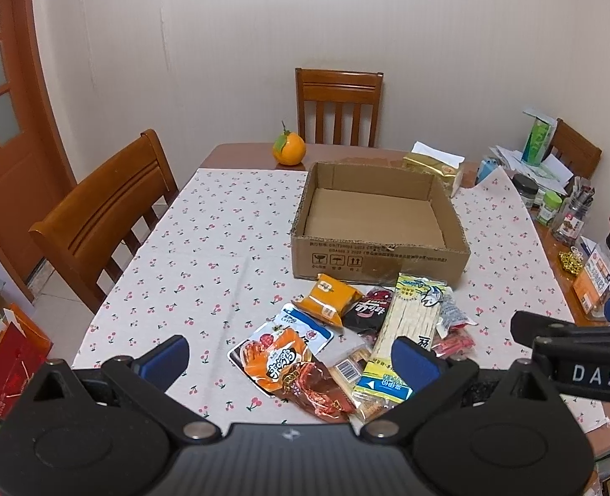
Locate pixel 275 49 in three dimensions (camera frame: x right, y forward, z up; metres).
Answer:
(-0.121, 1.195, 0.904)

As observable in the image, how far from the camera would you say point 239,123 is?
1.454 meters

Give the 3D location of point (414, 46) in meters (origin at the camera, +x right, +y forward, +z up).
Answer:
(0.498, 1.121, 0.907)

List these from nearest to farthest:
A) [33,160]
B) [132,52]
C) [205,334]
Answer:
[205,334]
[132,52]
[33,160]

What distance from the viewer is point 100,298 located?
463mm

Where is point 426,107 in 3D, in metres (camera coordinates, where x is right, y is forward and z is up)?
(0.584, 1.299, 0.678)

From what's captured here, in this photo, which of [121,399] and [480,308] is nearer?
[121,399]

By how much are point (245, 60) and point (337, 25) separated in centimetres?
45.1

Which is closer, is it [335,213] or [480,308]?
[480,308]

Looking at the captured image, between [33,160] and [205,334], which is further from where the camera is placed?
[33,160]

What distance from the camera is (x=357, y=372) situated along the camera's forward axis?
0.321 m

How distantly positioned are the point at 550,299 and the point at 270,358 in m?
0.483

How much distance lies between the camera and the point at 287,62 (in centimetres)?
123.5

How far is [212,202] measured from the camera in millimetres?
611

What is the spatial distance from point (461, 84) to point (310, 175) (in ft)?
3.865

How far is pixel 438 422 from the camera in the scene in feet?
0.187

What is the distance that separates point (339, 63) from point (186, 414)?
1463 mm

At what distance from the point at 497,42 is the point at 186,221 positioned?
1.533m

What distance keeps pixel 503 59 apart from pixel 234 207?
1455 millimetres

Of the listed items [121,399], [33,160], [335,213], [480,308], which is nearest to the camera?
[121,399]

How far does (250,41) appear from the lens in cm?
117.2

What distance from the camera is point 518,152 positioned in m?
1.209

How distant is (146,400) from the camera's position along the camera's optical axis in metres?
0.064
